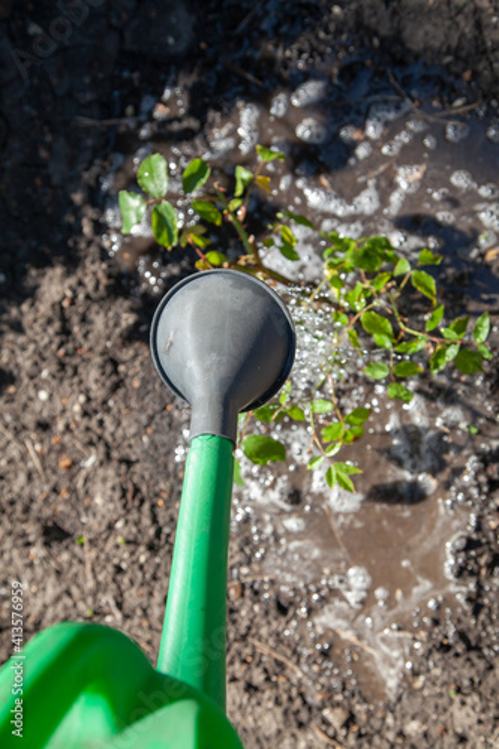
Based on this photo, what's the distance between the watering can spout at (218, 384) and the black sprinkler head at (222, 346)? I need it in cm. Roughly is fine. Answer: 3
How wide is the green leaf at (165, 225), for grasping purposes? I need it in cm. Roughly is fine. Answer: 2
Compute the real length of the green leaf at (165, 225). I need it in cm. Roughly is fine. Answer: 4
